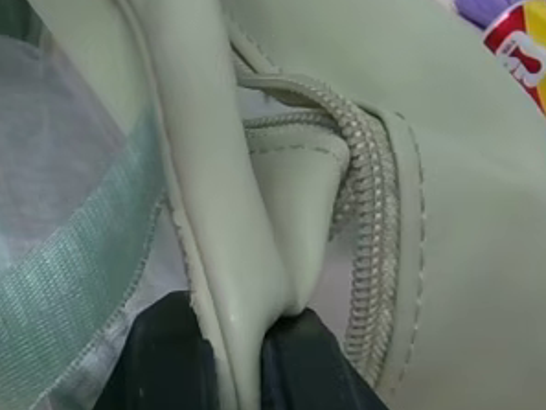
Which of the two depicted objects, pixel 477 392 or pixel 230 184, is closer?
pixel 230 184

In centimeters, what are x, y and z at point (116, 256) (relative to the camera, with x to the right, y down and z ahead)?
(-2.2, 0.7, 10.2)

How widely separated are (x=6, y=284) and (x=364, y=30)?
0.071 meters

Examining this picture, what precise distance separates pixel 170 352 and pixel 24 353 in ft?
0.160

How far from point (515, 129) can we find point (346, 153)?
1.22 inches

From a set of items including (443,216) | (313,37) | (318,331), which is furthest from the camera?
(313,37)

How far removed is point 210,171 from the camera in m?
0.089

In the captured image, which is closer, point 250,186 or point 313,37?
point 250,186

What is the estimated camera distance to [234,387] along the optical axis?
0.075 metres

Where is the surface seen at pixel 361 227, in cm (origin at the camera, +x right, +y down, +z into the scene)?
(1.1, 0.3, 9.8)

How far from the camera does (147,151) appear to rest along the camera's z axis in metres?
0.097

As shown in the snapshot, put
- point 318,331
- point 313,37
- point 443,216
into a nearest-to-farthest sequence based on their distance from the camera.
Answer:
point 318,331 → point 443,216 → point 313,37

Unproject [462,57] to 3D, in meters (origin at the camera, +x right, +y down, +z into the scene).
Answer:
(0.029, -0.023, 0.120)

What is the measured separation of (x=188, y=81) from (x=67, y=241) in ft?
0.099

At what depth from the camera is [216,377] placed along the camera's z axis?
0.071 metres

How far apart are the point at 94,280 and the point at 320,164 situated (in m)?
0.036

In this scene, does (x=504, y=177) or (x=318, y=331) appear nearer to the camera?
(x=318, y=331)

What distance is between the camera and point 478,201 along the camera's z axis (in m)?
0.106

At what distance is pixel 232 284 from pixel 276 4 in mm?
66

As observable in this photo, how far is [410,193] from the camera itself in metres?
0.099

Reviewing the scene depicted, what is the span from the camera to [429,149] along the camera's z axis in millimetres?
103

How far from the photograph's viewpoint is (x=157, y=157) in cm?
9.6

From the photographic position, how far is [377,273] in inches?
3.80
